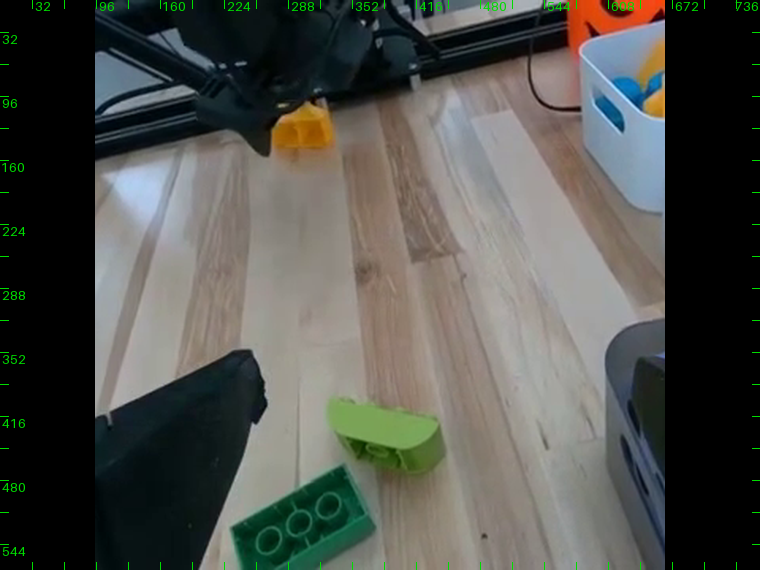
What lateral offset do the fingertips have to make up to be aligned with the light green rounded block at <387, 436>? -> 17 mm to the left
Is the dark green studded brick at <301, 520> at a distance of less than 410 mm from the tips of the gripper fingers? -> yes
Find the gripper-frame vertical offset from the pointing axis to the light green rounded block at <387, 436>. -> 108 mm down
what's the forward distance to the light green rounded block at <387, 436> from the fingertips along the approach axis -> 125 mm
